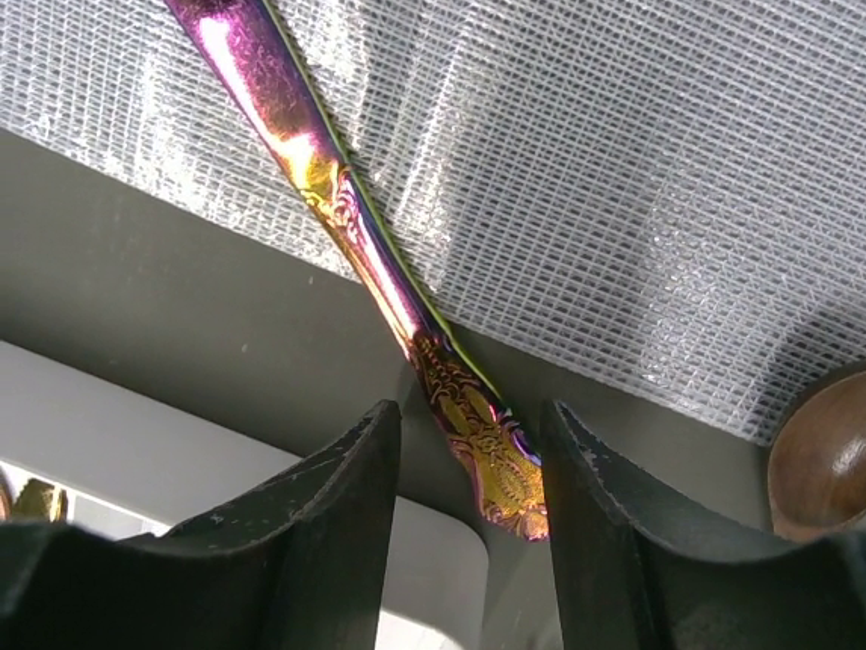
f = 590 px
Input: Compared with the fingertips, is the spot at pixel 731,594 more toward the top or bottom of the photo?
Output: bottom
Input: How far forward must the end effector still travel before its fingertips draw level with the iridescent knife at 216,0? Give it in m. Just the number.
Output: 0.046
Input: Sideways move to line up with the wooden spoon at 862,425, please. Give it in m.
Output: right: 0.086
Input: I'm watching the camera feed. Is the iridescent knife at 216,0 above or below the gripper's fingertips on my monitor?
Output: above
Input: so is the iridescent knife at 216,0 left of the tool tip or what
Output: yes
